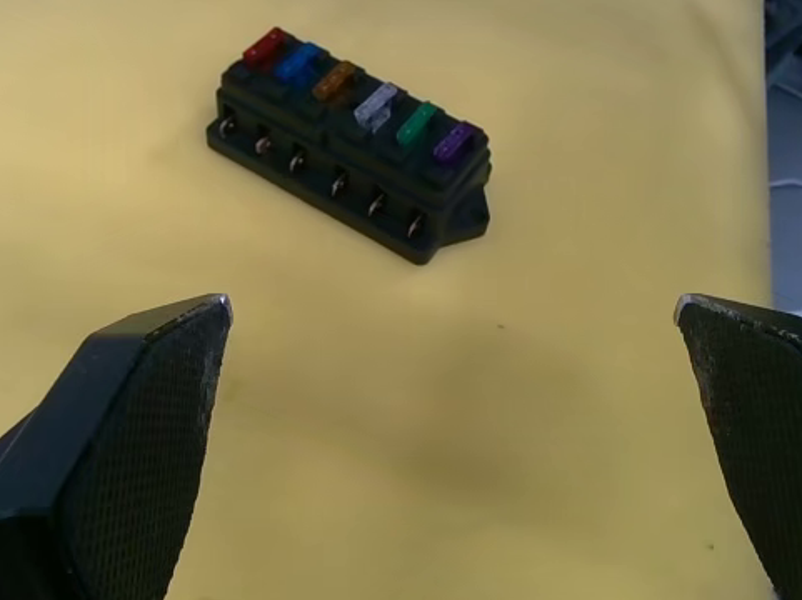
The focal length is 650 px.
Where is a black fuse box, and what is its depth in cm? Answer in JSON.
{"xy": [350, 142], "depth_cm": 21.2}
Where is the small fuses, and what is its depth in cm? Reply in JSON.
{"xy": [335, 79], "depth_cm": 21.9}
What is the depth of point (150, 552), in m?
0.070
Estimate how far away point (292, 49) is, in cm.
23.1
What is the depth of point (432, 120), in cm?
21.3
